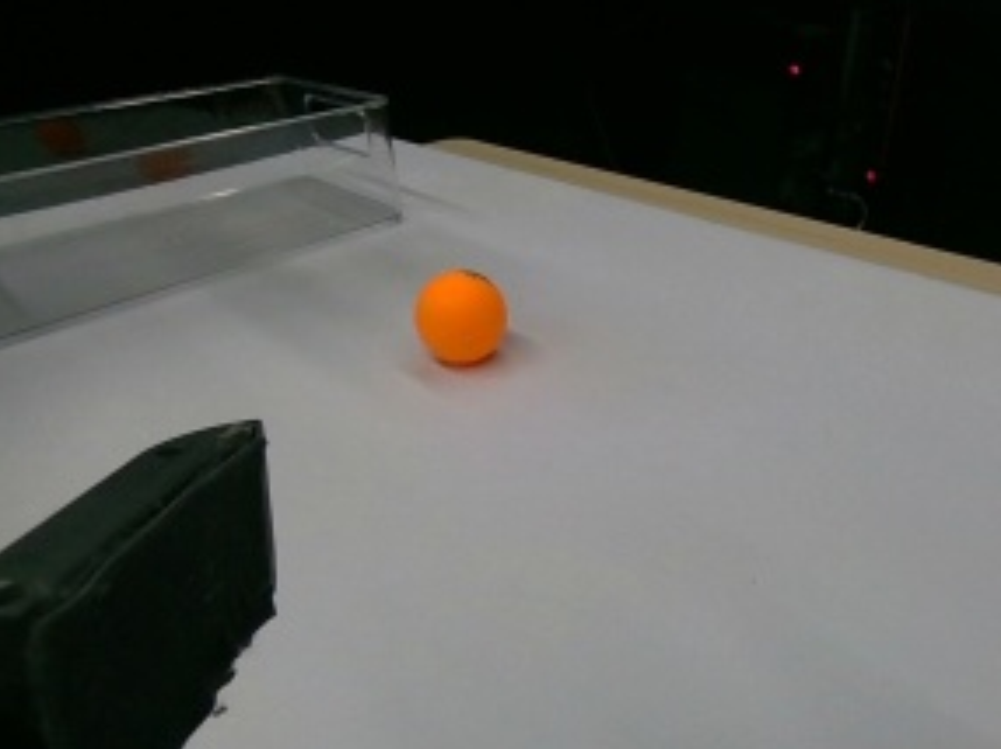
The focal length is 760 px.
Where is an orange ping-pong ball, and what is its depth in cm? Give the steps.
Location: (460, 316)
Endpoints: (414, 316), (505, 316)
Size in the image = 505 - 414 = 91 px
Actual size ~ 3.9 cm
Distance = focal length * actual size / size in the image = 760 * 3.9 / 91 = 32.6 cm
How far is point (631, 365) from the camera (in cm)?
33.8
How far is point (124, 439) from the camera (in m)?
0.302
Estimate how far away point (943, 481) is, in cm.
26.2
